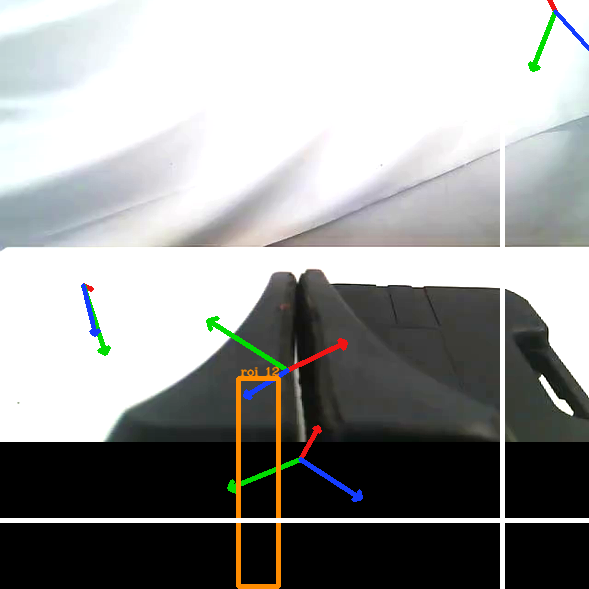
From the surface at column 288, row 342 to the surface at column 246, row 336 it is 8 millimeters.
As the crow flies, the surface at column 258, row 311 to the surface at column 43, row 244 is 1081 millimeters.
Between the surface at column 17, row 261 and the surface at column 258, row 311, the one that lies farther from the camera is the surface at column 17, row 261.
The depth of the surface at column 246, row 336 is 83 millimeters.
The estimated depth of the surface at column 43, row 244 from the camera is 1021 millimeters.
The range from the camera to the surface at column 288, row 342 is 83 millimeters.
